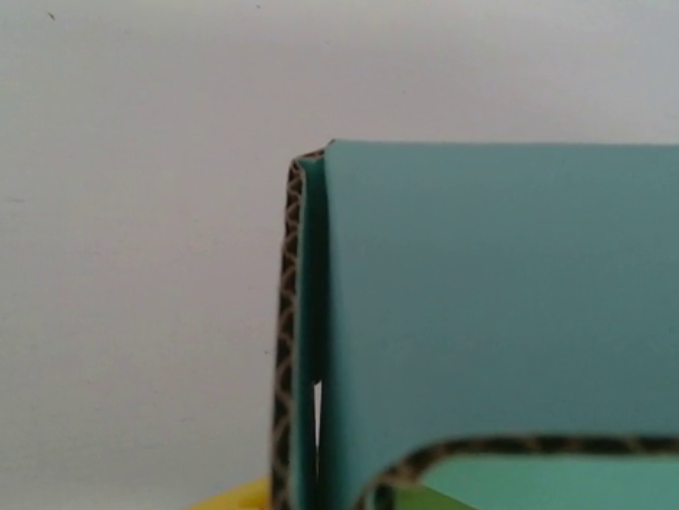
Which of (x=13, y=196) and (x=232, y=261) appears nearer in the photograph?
(x=13, y=196)

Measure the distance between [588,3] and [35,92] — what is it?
349 millimetres

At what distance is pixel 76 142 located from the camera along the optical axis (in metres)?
0.169

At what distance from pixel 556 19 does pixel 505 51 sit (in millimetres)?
67

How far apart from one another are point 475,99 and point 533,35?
0.082 metres

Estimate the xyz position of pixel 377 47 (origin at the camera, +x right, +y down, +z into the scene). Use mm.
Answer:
(16, -92, 257)

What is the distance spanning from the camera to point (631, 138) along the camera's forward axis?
34.7 cm

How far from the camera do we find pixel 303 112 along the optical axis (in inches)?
8.69

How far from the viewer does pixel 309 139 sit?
0.217 m

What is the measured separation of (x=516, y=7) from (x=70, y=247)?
11.15 inches

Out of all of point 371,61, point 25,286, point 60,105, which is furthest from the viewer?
point 371,61

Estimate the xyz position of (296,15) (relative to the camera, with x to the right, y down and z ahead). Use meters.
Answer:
(-0.018, -0.098, 0.238)

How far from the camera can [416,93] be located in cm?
25.9

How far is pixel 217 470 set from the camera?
0.156 meters

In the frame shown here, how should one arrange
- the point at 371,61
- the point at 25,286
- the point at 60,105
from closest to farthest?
1. the point at 25,286
2. the point at 60,105
3. the point at 371,61

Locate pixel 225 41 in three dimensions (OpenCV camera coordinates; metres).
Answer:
(-0.043, -0.079, 0.213)

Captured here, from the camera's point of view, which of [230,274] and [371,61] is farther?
[371,61]

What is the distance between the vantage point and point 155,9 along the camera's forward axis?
20.3 centimetres

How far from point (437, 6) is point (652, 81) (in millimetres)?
186

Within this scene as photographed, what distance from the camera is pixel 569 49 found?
347 millimetres

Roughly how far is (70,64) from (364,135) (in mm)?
110

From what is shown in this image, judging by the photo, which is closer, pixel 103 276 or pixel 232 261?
pixel 103 276

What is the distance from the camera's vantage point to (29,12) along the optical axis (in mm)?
177
